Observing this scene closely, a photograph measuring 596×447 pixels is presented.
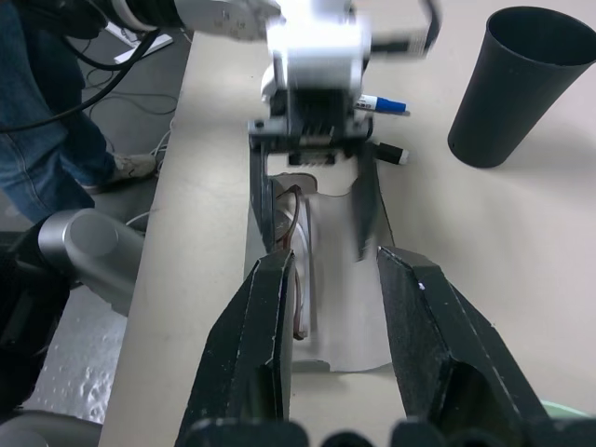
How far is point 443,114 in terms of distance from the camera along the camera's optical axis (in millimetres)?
383

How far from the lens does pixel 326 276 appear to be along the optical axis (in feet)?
0.878

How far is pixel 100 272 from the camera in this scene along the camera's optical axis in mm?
408

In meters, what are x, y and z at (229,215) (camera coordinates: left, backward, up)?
(0.052, -0.309, 0.006)

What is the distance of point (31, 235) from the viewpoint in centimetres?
38.7

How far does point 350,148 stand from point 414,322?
0.580 ft

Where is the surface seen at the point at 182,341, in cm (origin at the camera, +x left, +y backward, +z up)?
(7.5, -25.1, -8.1)

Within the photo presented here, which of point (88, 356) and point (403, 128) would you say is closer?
point (403, 128)

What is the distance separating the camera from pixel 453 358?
6.1 centimetres

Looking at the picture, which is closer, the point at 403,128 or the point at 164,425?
the point at 164,425

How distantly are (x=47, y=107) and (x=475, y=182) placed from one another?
0.870 m

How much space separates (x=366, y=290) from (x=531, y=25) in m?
0.248

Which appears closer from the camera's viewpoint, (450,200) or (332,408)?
(332,408)

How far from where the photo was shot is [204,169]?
34.0 cm

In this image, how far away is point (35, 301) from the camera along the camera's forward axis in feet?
1.139

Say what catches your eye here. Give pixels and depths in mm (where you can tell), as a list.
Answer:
- black cap [391, 155]: 336 mm
- blue cap [381, 105]: 378 mm
- dark wire glasses [298, 305]

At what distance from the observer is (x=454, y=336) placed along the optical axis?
0.064m

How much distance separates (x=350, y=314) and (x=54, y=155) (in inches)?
34.16
